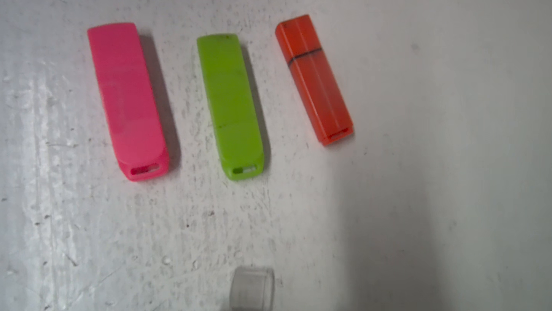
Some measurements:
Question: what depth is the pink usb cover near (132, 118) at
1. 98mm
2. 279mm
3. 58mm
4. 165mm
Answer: 1.

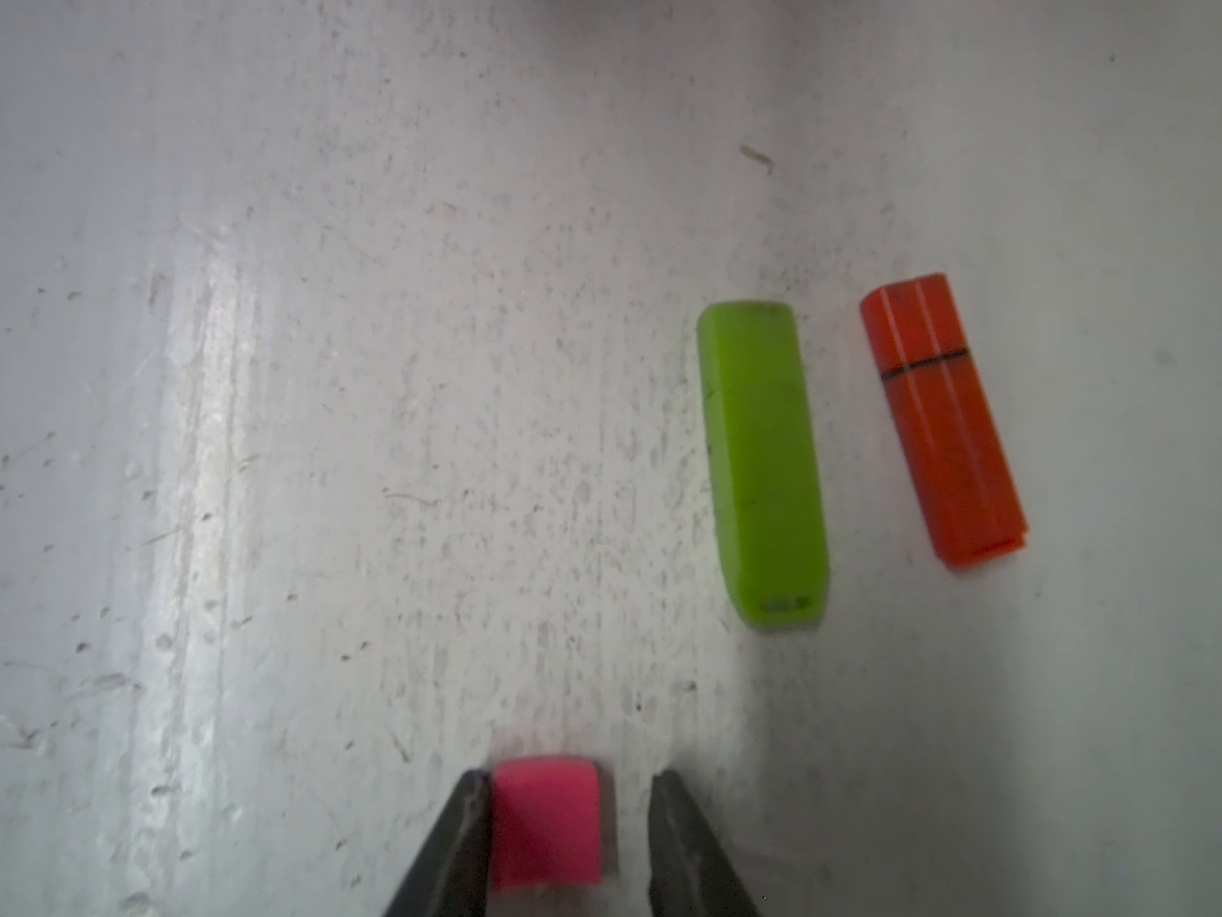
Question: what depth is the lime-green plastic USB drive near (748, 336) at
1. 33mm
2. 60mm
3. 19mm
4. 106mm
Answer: 4.

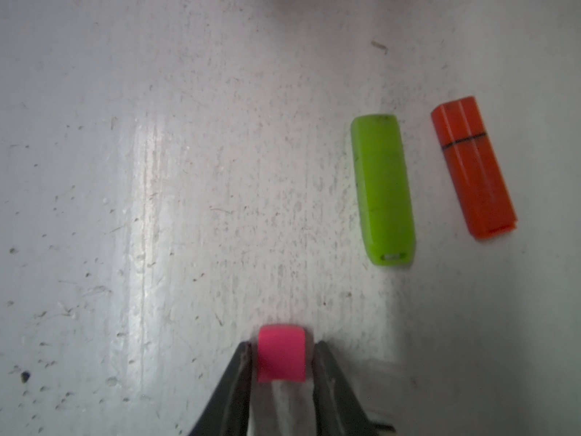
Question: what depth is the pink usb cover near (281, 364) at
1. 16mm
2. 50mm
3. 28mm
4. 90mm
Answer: 4.

